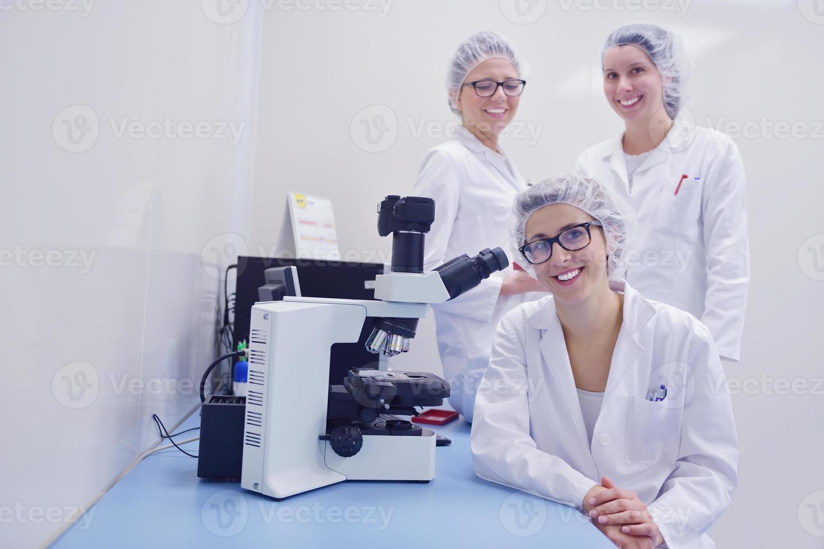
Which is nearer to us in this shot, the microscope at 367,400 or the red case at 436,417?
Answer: microscope
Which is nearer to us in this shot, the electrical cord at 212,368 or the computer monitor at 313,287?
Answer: electrical cord
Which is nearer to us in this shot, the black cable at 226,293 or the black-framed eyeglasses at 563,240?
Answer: black-framed eyeglasses
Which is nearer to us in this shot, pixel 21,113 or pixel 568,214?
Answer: pixel 21,113
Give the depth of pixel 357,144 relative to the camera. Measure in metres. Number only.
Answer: 2.58
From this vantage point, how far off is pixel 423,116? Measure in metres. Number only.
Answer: 2.62
